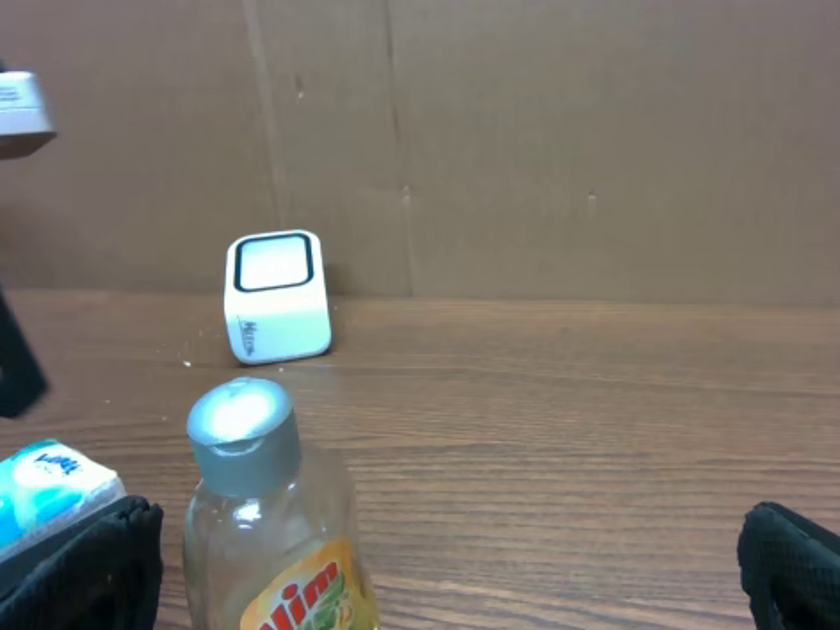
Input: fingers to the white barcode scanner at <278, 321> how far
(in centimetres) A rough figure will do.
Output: about 45 centimetres
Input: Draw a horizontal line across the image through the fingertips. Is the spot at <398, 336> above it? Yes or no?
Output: yes
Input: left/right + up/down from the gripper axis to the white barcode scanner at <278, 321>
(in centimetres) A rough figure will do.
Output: left: 17 centimetres, then down: 14 centimetres
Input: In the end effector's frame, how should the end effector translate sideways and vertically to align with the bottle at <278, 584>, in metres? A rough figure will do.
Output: left: 0.06 metres, then down: 0.08 metres
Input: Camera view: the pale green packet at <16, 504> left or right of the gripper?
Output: left
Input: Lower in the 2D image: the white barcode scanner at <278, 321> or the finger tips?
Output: the finger tips
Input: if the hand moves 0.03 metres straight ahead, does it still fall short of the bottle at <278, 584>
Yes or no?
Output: yes
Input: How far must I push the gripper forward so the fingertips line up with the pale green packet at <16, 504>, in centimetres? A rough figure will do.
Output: about 9 centimetres
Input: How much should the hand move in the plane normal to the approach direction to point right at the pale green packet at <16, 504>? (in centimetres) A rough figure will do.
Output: left: 17 centimetres, then down: 8 centimetres
